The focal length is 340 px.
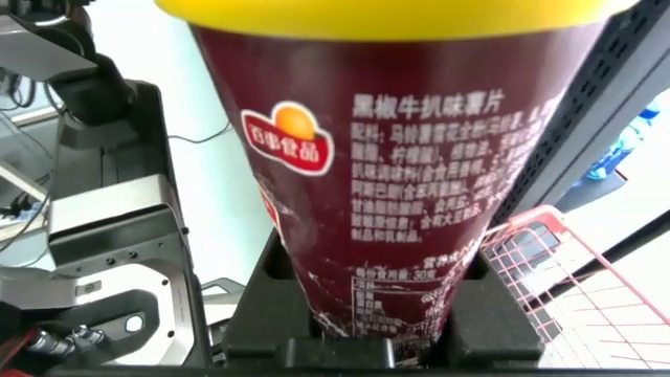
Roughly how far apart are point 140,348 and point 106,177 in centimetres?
22.5

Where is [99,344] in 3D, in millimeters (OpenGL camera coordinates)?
(-251, -167, -364)

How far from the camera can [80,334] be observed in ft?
1.196

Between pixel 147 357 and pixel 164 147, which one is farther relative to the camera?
pixel 164 147

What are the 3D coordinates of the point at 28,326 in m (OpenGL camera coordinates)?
(-0.295, -0.133, -0.329)

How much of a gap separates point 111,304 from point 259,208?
88.4 centimetres

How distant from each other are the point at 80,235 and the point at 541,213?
0.585m

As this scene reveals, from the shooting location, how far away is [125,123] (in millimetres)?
496

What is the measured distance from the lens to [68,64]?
0.402 meters

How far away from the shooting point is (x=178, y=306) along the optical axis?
38.5cm

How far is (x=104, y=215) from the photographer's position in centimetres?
41.8

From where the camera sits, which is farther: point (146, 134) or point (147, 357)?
point (146, 134)

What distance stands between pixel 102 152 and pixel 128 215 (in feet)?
0.390

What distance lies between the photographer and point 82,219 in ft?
1.359

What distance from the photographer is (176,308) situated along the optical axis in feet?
1.255

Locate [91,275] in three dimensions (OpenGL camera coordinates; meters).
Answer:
(-0.285, -0.103, -0.399)

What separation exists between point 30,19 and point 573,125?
591 mm

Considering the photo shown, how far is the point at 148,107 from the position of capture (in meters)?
0.527

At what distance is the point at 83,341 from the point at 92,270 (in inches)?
3.18

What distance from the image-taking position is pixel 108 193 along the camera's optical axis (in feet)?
1.428
